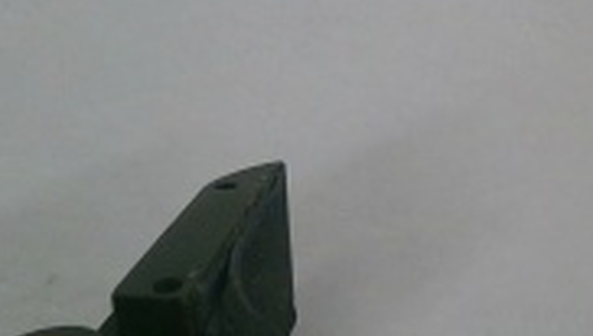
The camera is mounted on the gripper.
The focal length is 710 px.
* **greater camera distance (pixel (337,256), pixel (584,190)):** Pixel (584,190).
* **distance from camera to pixel (366,203):** 15.2 centimetres.
* **d(pixel (314,321), pixel (366,203)):** 2.9 centimetres.
* **shallower of pixel (568,60) and pixel (314,321):** Pixel (314,321).
* **pixel (24,229) depth estimate:** 13.4 centimetres.
* **pixel (79,282) camera distance:** 13.2 centimetres.
